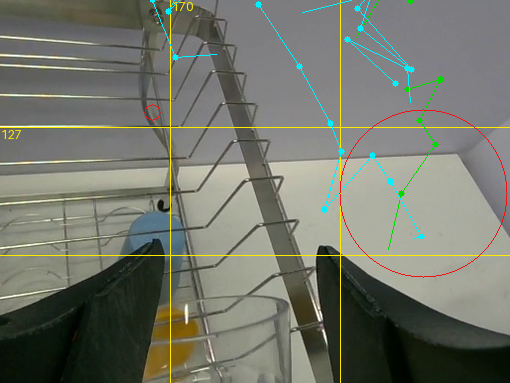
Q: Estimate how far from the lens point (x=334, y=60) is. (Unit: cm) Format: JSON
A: {"estimate_cm": 58.0}
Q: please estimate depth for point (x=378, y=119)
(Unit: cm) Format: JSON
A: {"estimate_cm": 75.9}
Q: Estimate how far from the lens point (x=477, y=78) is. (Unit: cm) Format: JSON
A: {"estimate_cm": 74.0}
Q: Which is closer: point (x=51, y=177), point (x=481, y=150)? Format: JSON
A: {"estimate": "point (x=51, y=177)"}
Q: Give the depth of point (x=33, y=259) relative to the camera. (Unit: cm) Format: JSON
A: {"estimate_cm": 51.0}
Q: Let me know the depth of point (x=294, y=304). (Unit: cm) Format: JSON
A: {"estimate_cm": 23.3}
